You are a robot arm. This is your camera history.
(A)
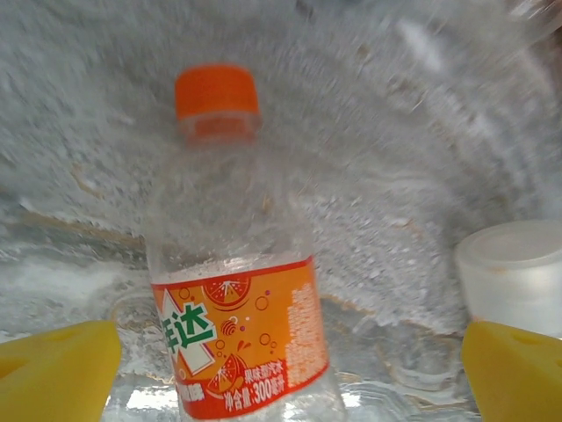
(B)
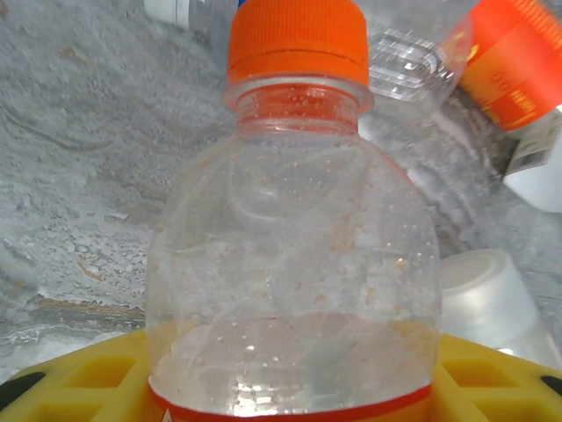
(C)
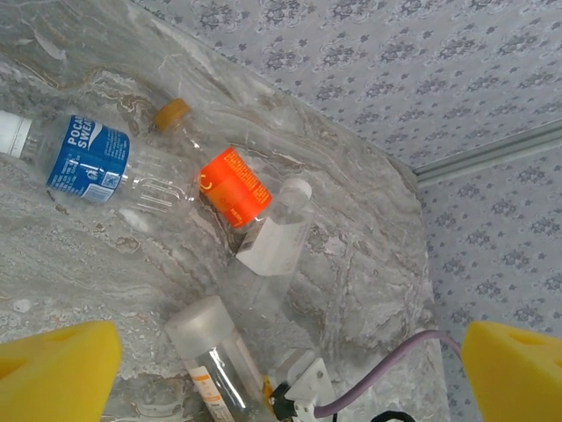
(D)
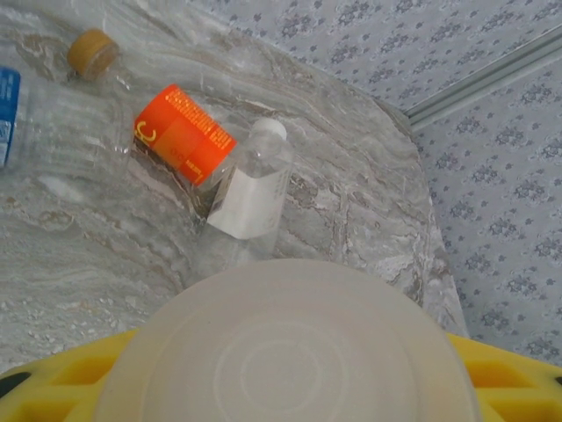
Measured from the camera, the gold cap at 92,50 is 27.4 centimetres away.
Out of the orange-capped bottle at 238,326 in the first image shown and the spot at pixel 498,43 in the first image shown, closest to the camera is the orange-capped bottle at 238,326 in the first image shown.
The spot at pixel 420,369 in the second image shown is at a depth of 6.4 centimetres.
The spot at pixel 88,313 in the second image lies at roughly 16.7 centimetres from the camera.
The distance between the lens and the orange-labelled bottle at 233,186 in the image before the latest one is 36.8 centimetres.
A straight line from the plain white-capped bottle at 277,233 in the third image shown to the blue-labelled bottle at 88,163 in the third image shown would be 22.5 centimetres long.
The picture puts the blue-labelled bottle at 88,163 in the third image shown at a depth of 26.5 centimetres.
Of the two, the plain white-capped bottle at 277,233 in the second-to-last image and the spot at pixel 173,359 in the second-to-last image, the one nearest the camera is the spot at pixel 173,359 in the second-to-last image.
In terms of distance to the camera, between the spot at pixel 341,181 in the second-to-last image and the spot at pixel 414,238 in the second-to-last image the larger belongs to the spot at pixel 414,238 in the second-to-last image.
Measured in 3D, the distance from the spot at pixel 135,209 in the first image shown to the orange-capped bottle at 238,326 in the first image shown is 7.0 centimetres.
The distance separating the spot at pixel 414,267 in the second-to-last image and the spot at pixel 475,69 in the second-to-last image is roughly 39.7 centimetres.
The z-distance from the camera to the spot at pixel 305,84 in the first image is 15.8 centimetres.
